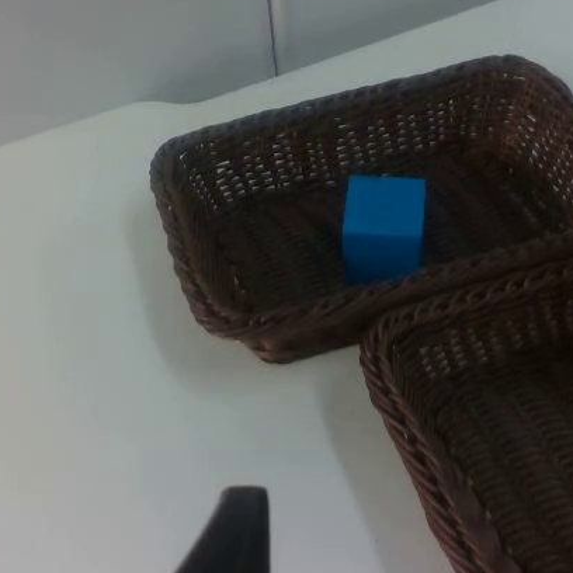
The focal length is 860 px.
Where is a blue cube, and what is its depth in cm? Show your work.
Pixel: (385, 207)
Edge pixels: (343, 229), (423, 232)
Size in pixels = sqrt((423 - 343)^2 + (232 - 229)^2) = 80 px
True size: about 4.9 cm
Distance = focal length * true size / size in pixels = 860 * 4.9 / 80 = 52.7 cm
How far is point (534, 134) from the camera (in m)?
0.617
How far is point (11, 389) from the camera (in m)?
0.552
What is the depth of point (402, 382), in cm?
47.2
